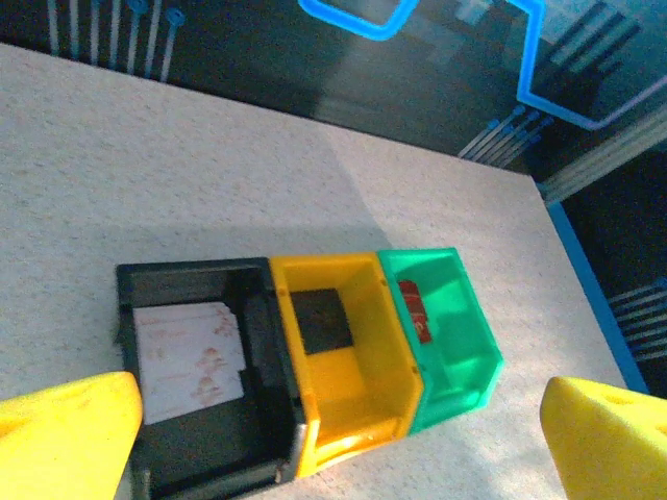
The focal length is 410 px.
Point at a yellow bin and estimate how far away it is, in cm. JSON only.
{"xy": [362, 388], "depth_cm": 42.5}
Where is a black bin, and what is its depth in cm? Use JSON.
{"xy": [232, 448], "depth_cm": 33.9}
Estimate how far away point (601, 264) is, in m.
0.789
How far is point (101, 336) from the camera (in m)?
0.335
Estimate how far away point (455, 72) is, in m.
0.560
